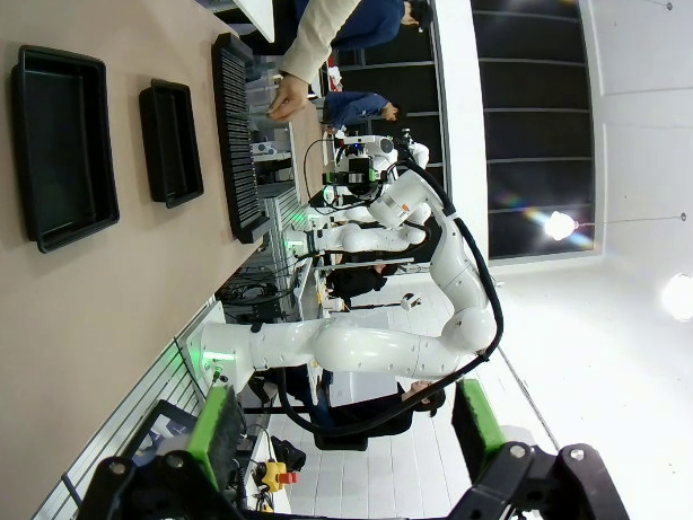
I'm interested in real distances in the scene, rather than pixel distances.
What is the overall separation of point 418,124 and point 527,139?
162.7cm

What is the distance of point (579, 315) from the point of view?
4.288 metres

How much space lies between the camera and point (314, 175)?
94.45 inches

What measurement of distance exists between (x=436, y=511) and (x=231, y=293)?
2.001 m

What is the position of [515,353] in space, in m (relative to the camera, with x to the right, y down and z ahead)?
(1.763, 0.977, 3.937)

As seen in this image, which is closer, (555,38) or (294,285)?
(294,285)

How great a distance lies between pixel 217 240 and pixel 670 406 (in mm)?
3813

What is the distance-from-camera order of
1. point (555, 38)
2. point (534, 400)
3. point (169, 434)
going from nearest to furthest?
point (169, 434) < point (534, 400) < point (555, 38)

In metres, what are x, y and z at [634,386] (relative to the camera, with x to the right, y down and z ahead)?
(2.669, 1.165, 2.974)

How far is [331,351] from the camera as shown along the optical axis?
0.890 m

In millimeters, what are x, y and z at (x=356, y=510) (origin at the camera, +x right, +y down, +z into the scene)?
(67, 1769, 2505)

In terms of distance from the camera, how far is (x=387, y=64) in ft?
17.217

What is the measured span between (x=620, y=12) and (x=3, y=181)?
6.319m

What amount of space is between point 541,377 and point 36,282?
4015 millimetres

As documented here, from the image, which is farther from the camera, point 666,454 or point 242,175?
point 666,454

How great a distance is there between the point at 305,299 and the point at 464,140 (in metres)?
4.142

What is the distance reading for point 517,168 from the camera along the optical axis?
5481mm

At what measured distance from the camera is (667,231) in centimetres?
390.5

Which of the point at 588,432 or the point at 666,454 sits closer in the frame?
the point at 666,454

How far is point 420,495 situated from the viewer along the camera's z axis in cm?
253.2

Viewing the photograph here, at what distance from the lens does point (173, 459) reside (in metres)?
0.096

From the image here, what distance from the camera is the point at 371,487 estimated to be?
8.781 feet

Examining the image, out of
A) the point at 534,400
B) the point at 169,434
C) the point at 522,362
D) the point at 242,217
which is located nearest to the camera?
the point at 169,434
